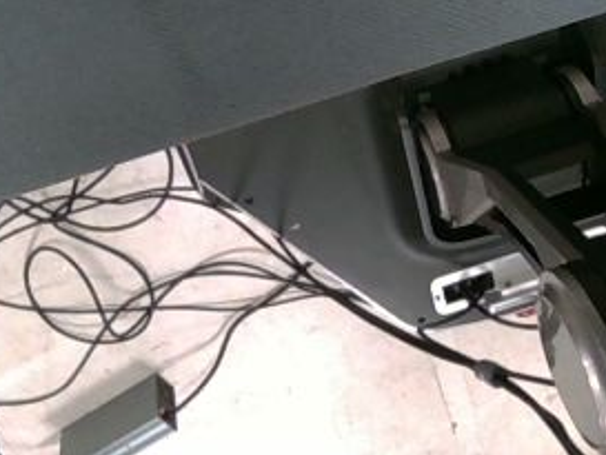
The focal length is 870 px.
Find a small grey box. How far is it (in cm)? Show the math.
Location: (127, 422)
Edges: (102, 406), (130, 454)
Apparent size = √((130 − 102)² + (454 − 406)²) = 56 px
Physical size ≈ 9.5 cm
Depth = focal length × physical size ÷ apparent size = 870 × 9.5 ÷ 56 = 147.6 cm
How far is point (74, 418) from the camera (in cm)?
147.1
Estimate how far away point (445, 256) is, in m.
0.97
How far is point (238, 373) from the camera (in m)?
1.47
